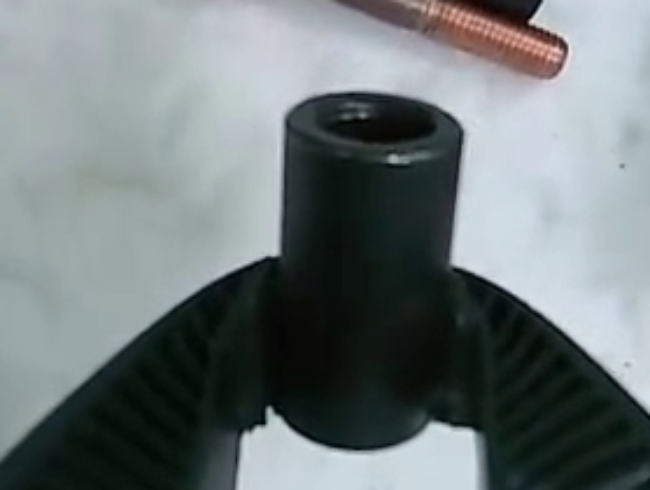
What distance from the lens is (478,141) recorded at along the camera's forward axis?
0.636ft

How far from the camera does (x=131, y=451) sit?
0.335ft

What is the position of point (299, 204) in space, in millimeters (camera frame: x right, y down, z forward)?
(-3, -5, 117)

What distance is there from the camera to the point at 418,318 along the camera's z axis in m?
0.119

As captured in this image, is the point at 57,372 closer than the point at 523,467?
No

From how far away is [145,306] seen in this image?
0.581 feet

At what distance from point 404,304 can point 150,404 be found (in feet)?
0.096

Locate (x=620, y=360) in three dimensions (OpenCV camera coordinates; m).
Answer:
(0.053, 0.021, 0.185)

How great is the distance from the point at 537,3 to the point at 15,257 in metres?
0.102

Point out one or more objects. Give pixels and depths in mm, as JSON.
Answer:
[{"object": "black sleeve", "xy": [371, 218], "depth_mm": 113}]

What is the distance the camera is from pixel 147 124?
187 mm

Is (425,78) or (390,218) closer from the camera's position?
(390,218)

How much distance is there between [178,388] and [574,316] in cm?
9.6

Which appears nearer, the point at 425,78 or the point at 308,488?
the point at 308,488

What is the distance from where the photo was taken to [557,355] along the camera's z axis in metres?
0.114

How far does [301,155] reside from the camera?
115 mm

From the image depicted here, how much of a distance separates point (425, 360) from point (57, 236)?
8.1 centimetres

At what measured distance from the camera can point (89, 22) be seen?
19.1cm
